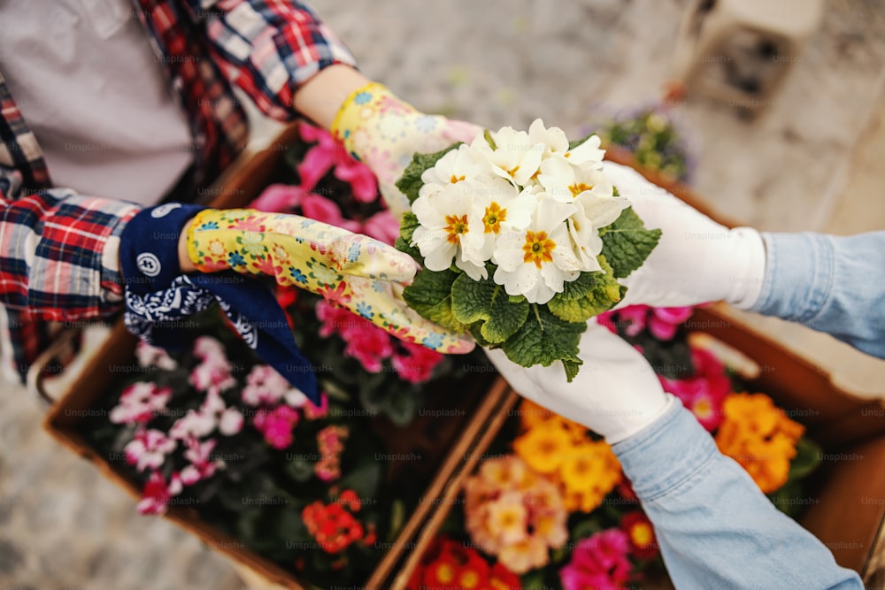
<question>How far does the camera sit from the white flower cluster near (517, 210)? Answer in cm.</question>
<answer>39.2 centimetres</answer>
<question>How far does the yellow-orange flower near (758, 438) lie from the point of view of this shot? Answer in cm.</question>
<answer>61.1 centimetres</answer>
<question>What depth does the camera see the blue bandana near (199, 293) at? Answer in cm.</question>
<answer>48.6 centimetres</answer>
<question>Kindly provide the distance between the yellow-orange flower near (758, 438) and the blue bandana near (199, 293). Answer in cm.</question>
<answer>46.7 centimetres</answer>
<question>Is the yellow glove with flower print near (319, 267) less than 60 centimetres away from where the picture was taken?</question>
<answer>yes</answer>
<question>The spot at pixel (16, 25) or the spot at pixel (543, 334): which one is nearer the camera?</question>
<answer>the spot at pixel (543, 334)</answer>
